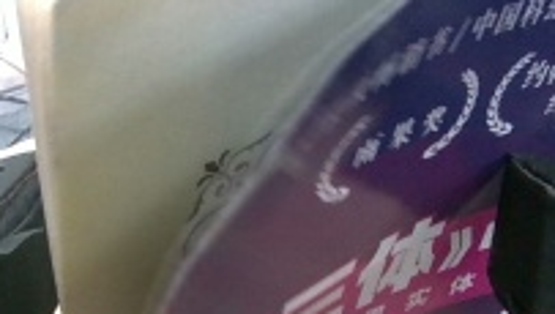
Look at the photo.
Looking through the camera, the spot at <425, 42> is about 0.101 m away.
The image puts the cover at <482, 116> at a depth of 0.108 m.
Looking through the camera, the spot at <427, 214> is about 0.104 m away.
In camera coordinates, the spot at <255, 47> has a depth of 0.089 m.
